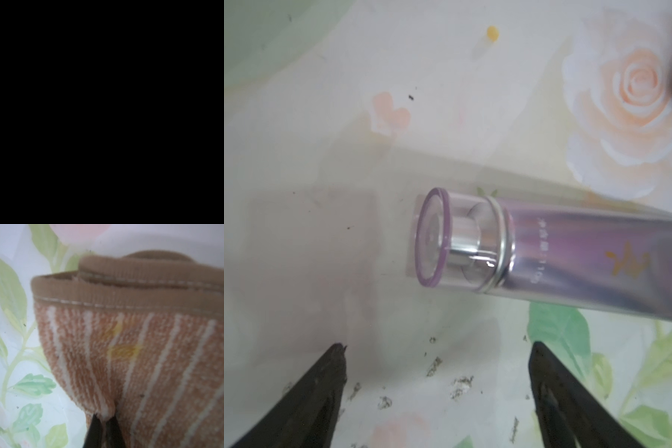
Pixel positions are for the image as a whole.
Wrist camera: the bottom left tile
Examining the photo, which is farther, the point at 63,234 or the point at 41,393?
the point at 41,393

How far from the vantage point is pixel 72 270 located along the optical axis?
0.265ft

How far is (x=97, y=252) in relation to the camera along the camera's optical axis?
0.247 ft

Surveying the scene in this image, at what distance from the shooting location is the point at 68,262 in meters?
0.080

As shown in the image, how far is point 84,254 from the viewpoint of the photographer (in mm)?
77

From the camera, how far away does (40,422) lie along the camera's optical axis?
0.422 ft

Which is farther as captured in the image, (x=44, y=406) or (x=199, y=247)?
(x=44, y=406)

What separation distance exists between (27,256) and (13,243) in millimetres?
12

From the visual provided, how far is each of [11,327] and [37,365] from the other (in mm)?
38

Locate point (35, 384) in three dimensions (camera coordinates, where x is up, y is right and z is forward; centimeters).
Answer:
(-4.3, -7.4, 11.5)

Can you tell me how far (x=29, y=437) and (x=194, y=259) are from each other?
0.214m

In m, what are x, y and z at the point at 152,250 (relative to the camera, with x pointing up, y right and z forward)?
(0.044, 0.022, 0.071)

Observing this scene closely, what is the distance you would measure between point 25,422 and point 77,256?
0.539 ft

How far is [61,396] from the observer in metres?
0.114

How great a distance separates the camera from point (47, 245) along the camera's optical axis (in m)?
0.079

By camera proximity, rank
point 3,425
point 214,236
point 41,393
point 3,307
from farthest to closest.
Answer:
point 3,425 > point 41,393 > point 3,307 > point 214,236

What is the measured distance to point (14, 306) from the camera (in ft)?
0.312
